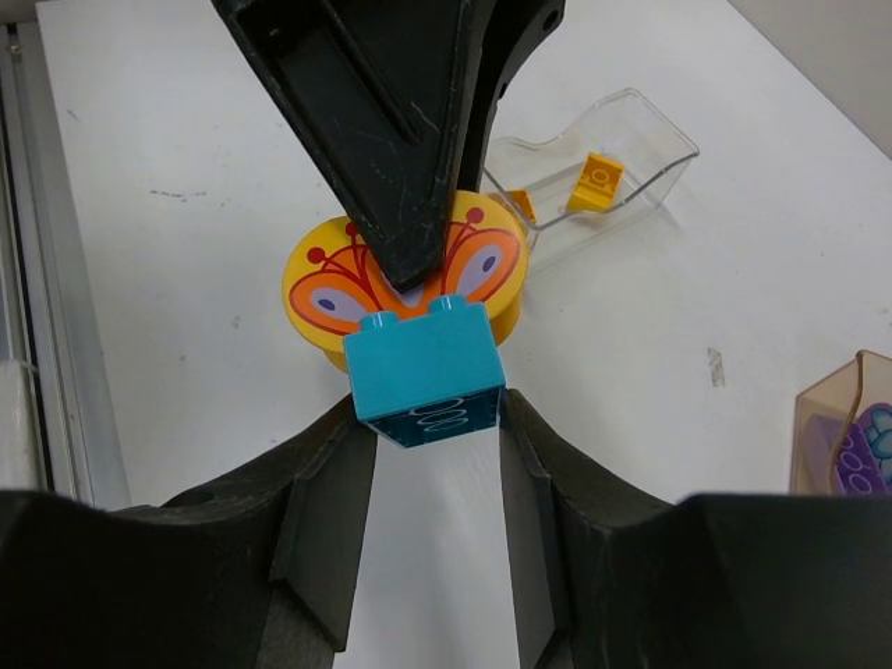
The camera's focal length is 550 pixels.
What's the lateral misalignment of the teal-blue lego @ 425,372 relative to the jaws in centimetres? 0.1cm left
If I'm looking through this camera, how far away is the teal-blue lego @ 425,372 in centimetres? about 11.6cm
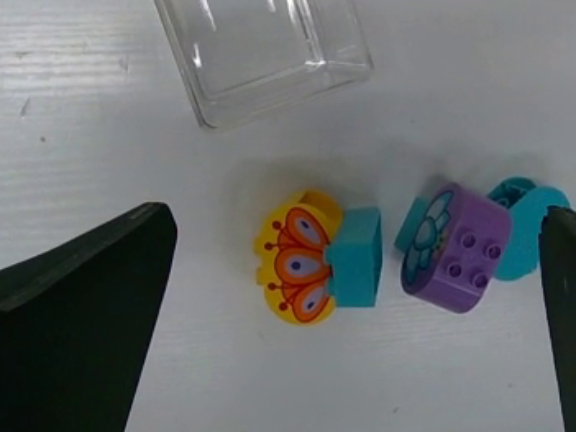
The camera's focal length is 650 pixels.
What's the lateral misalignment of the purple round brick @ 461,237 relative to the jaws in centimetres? 5.1cm right
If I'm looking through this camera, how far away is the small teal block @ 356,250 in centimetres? about 30.0cm
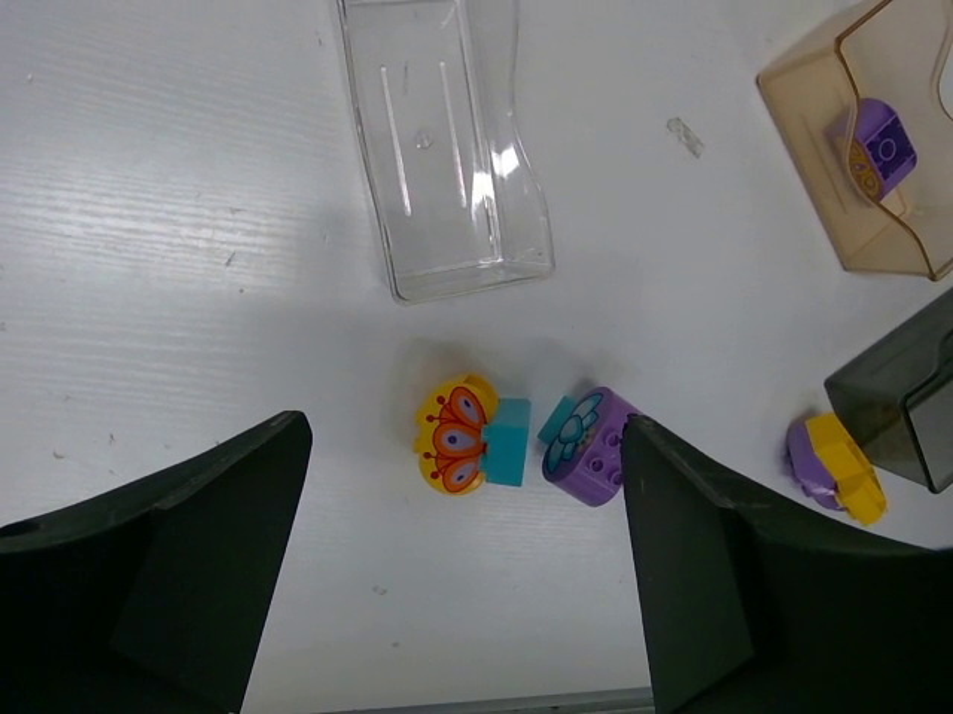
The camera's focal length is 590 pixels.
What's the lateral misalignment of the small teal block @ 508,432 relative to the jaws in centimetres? 2.2cm right
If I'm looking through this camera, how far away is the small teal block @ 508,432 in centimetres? about 29.6cm
